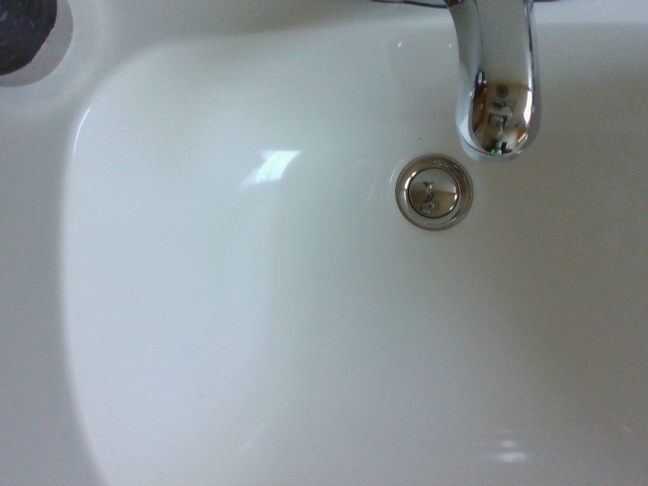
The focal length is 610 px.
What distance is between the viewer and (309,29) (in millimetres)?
303

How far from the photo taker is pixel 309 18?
29.8 cm

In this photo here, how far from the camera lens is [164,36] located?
298mm

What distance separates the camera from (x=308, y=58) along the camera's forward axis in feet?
1.047

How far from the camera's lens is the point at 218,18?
29.8 cm
